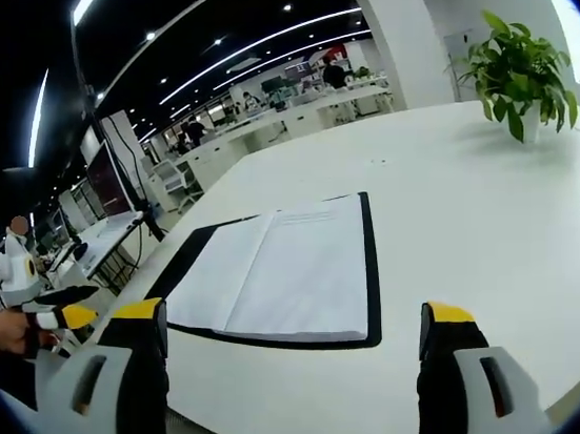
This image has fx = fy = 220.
Operator: Is it the surface at (447, 171) or the surface at (207, 375) that's closer to the camera? Answer in a sentence.
Robot: Pretty sure it's the surface at (207, 375).
Operator: Is it the surface at (201, 297) or the surface at (303, 337) that's closer to the camera? Answer in a sentence.
Robot: Pretty sure it's the surface at (303, 337).
Operator: Is it the surface at (241, 386) or the surface at (396, 179) that's closer to the camera? Answer in a sentence.
Robot: Pretty sure it's the surface at (241, 386).
